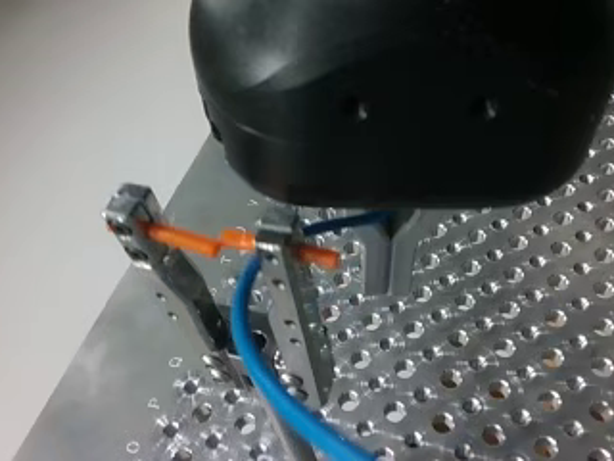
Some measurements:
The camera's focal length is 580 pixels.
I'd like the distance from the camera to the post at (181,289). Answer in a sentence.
The depth is 4.9 inches.
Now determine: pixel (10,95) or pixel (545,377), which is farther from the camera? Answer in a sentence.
It's pixel (10,95).
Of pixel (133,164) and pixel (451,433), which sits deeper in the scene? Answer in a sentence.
I'd go with pixel (133,164).
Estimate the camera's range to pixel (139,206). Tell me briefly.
Depth: 3.9 inches.
